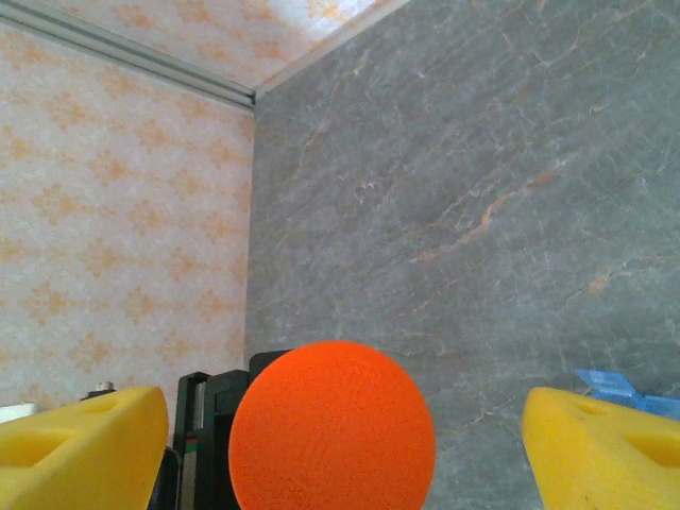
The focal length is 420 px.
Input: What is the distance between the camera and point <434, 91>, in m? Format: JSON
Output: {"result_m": 0.459}
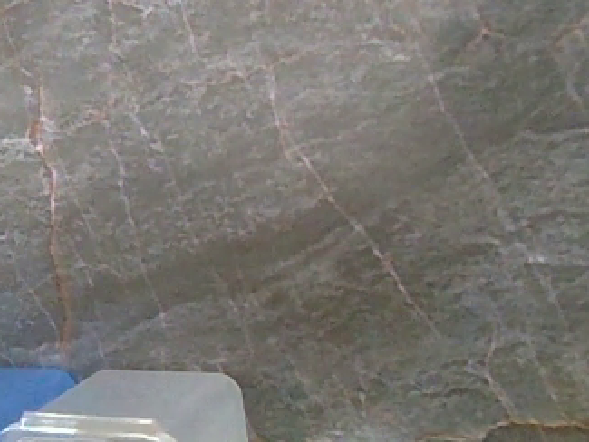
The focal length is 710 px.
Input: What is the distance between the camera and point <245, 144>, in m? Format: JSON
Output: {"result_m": 0.098}
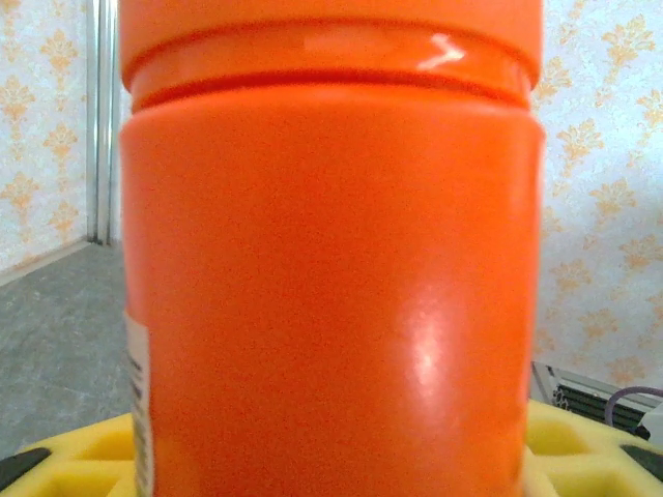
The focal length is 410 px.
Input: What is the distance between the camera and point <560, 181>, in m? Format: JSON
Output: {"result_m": 0.558}
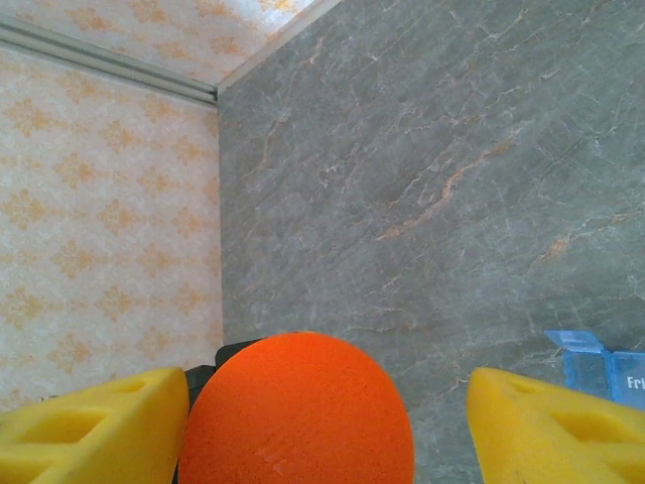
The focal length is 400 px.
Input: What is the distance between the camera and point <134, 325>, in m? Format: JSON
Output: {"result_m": 0.662}
